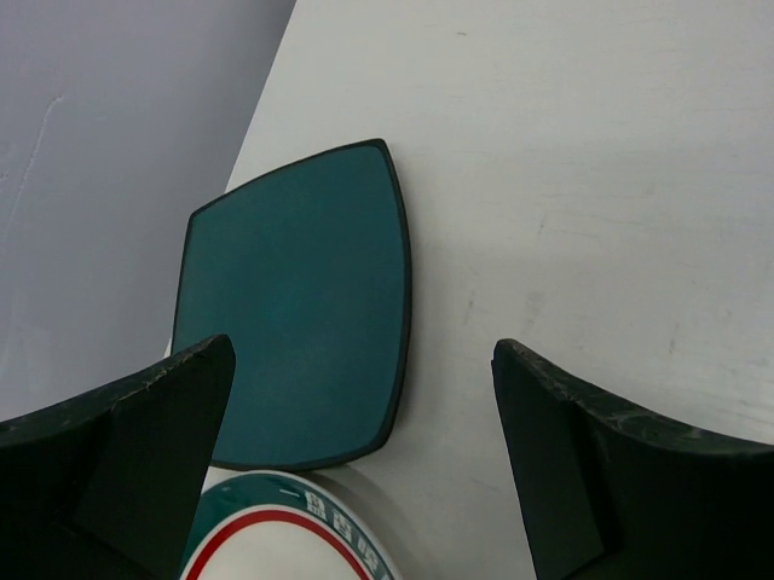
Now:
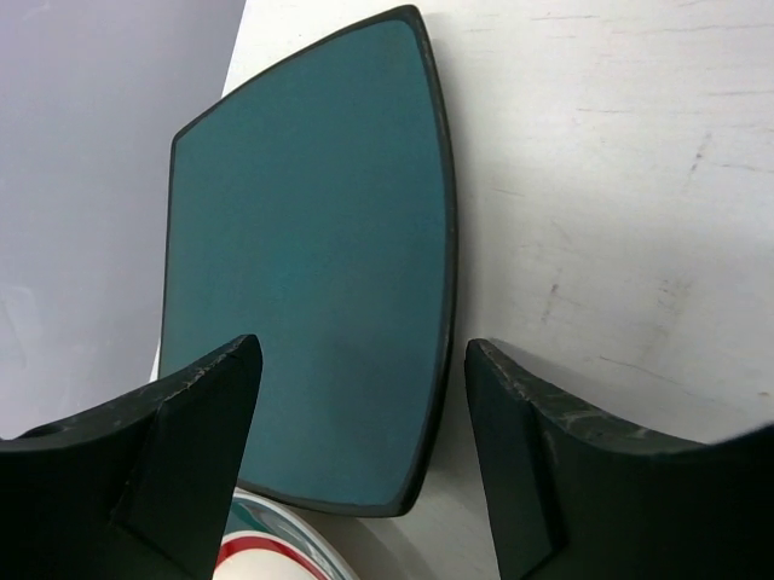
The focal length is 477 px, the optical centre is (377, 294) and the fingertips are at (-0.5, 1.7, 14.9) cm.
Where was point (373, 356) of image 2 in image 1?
[352, 354]
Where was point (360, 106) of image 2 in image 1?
[345, 197]
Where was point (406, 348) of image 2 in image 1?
[378, 344]
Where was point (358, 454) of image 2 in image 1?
[343, 420]
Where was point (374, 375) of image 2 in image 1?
[353, 366]
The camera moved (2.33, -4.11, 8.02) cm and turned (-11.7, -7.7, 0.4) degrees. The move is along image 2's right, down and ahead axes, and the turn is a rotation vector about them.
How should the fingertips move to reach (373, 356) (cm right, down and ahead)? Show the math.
Match in image 1: (352, 354)
Lens distortion: small
With the camera's turn undone = (352, 354) rotated by (11.7, 7.7, -0.4) degrees = (416, 256)
Parallax in y = 256 - 356 = -100 px
Pixels from centre = 256 - 294 = -38 px
Depth = (focal length * move down - pixels from centre * move ahead) / parallax = (477 * (-4.11) - (-38) * 8.02) / (-100) = (-1960.47 - (-304.76)) / (-100) = -1655.71 / (-100) = 16.6 cm
Right of the camera = (x - centre x) * depth / focal length = (373 - 377) * 16.6 / 477 = -0.1 cm
Down from the camera = (y - centre y) * depth / focal length = (356 - 294) * 16.6 / 477 = 2.2 cm
Offset = (right, down, depth) - fingertips = (-0.1, 2.2, 16.6) - (-0.5, 1.7, 14.9) = (0.4, 0.5, 1.7) cm
Is that point where the fingertips would close? maybe
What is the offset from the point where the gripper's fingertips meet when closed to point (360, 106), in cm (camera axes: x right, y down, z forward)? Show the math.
Match in image 1: (345, 197)
Lens distortion: small
With the camera's turn undone = (345, 197) rotated by (11.7, 7.7, -0.4) degrees = (408, 90)
Parallax in x = 408 - 360 = 48 px
Pixels from centre = 408 - 377 = 31 px
Depth = (focal length * move right - pixels from centre * move ahead) / parallax = (477 * 2.33 - 31 * 8.02) / 48 = (1111.41 - 248.62) / 48 = 862.79 / 48 = 18.0 cm
Right of the camera = (x - centre x) * depth / focal length = (360 - 377) * 18.0 / 477 = -0.6 cm
Down from the camera = (y - centre y) * depth / focal length = (106 - 294) * 18.0 / 477 = -7.1 cm
Offset = (right, down, depth) - fingertips = (-0.6, -7.1, 18.0) - (-0.5, 1.7, 14.9) = (-0.1, -8.8, 3.1) cm
Is that point where the fingertips would close? no
